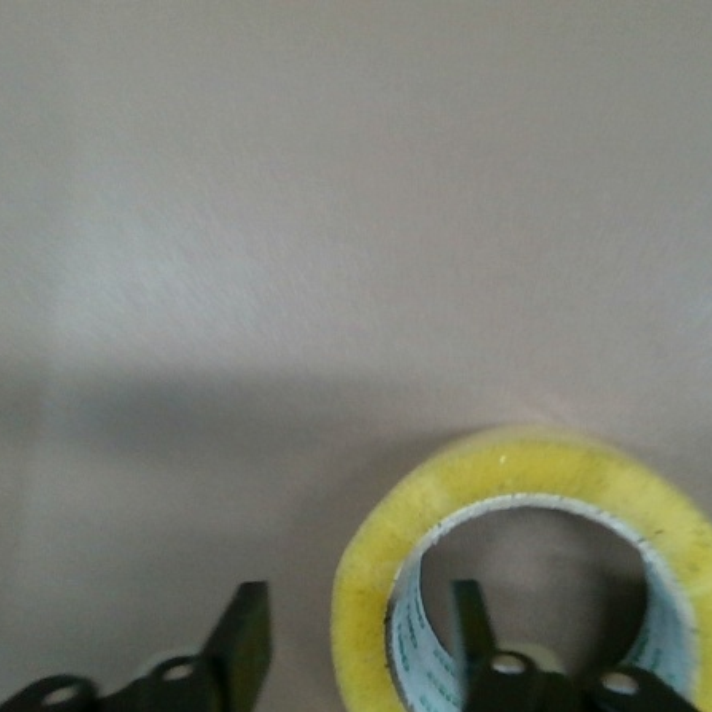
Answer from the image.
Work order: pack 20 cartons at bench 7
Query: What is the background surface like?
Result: plain, smooth and greyish
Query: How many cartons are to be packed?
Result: 20 cartons
Query: What's the spacing between the jaw tips and the tape at 365,614? Use cm. Digits only.
Result: 1.1
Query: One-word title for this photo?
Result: Tape
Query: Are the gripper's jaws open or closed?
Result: open
